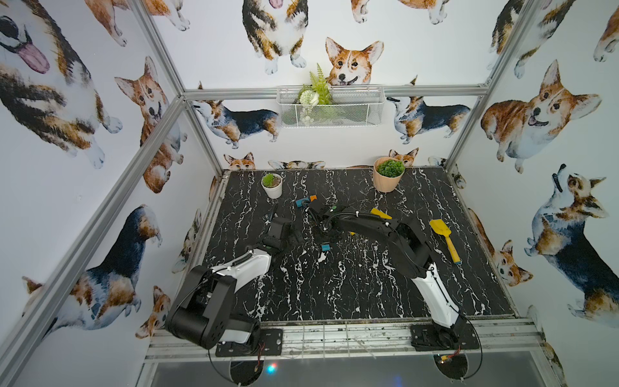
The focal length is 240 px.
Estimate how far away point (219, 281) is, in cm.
45.6
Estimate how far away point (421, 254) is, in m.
0.589
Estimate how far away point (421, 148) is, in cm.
119.7
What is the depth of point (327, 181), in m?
1.198
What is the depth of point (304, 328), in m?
0.782
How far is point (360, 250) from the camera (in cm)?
95.7
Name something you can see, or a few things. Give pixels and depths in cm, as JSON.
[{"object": "aluminium front rail frame", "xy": [500, 338], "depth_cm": 76.7}, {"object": "terracotta plant pot", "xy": [388, 172], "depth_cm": 107.6}, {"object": "yellow toy shovel", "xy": [438, 225], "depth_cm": 100.5}, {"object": "small white plant pot", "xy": [271, 183], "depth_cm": 106.7}]
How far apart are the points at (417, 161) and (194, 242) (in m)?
1.133
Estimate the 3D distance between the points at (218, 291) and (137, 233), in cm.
43.9
